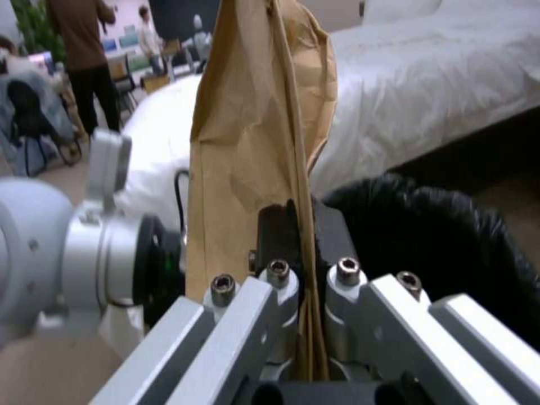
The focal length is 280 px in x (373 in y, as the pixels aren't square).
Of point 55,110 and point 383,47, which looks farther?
point 55,110

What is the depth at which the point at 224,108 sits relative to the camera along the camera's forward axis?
6.84 inches

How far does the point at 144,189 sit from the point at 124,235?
401 millimetres

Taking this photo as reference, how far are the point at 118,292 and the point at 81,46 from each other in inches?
115.91

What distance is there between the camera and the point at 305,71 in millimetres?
164

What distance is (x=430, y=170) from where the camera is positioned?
1083mm

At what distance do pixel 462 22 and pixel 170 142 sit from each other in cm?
121.9

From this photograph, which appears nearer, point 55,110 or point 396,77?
point 396,77

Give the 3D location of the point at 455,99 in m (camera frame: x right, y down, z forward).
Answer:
(0.587, -0.250, 0.866)

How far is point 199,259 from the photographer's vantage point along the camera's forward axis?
0.545 ft

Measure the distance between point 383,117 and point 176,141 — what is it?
0.588 m

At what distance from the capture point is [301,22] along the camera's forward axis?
0.546 feet

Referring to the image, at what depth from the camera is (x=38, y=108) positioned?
2.707 meters

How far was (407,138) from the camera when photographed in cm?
83.3

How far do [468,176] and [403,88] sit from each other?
32.05 inches

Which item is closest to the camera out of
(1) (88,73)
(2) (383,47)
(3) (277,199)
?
(3) (277,199)

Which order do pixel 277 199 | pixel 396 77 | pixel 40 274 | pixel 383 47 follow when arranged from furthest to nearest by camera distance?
pixel 383 47 > pixel 396 77 > pixel 40 274 > pixel 277 199

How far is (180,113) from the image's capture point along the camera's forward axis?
891mm

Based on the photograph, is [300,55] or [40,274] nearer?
[300,55]

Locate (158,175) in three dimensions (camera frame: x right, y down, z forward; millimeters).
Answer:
(-267, -49, 640)

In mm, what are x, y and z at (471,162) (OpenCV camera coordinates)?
(917, -142, 1243)

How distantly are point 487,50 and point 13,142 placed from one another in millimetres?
3946

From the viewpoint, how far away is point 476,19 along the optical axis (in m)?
1.091
